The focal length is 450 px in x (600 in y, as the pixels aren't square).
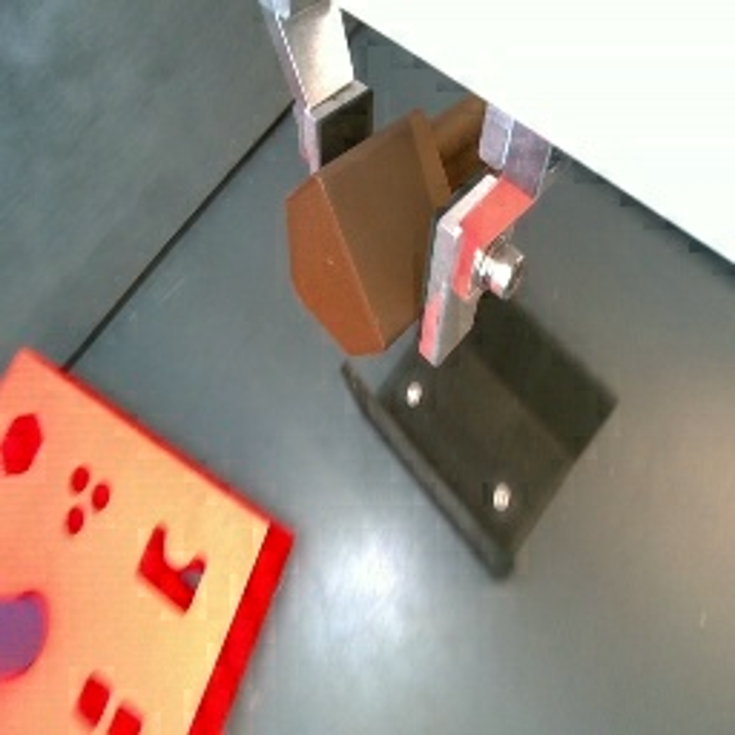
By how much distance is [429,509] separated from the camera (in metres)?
0.298

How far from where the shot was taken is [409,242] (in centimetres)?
13.2

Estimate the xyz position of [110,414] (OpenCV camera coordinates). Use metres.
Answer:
(-0.170, 0.023, 0.306)

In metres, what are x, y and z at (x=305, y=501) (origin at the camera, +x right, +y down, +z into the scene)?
(-0.037, 0.069, 0.316)

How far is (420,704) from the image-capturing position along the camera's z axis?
0.886 feet

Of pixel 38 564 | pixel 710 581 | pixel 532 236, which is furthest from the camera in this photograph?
pixel 532 236

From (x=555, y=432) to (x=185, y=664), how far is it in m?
0.247

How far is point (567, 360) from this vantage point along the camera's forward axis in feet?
0.887

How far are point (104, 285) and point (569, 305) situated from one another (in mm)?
369

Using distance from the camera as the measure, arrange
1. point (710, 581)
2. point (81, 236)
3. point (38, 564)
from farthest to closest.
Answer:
point (81, 236)
point (38, 564)
point (710, 581)

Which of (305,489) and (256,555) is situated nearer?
(256,555)

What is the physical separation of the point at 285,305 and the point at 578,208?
0.755ft

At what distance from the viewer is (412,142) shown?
132mm

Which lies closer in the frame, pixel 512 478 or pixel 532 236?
pixel 512 478

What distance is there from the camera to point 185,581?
0.972 feet

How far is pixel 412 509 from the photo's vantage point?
0.301 m

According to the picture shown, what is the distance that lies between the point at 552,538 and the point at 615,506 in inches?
1.64

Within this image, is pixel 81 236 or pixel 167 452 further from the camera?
pixel 81 236

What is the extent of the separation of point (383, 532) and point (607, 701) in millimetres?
146

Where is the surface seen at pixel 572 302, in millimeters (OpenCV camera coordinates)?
(151, -36, 316)

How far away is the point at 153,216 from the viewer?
1.250 ft

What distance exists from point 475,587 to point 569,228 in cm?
20.5

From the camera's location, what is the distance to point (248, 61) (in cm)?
38.3
